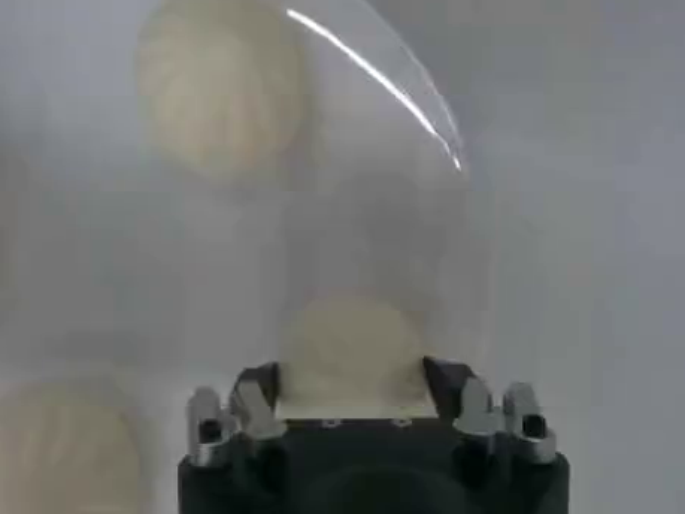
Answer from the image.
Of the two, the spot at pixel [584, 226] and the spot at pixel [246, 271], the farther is the spot at pixel [584, 226].
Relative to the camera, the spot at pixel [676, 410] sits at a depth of 317mm.
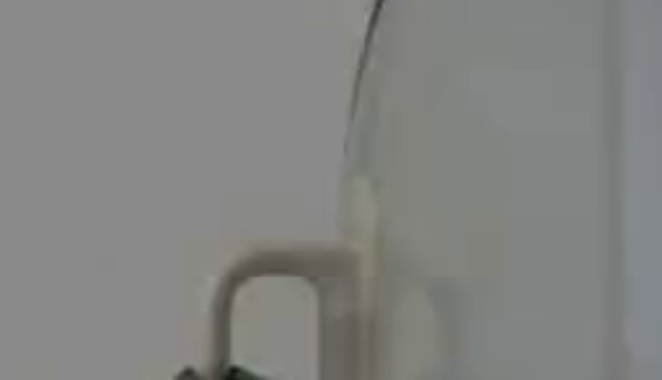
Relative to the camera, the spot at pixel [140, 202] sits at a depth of 538mm.
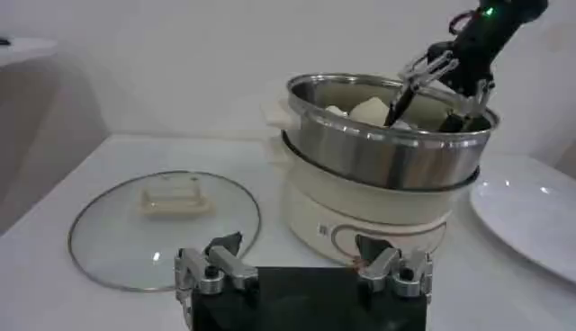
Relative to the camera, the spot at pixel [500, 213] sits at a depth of 564mm.
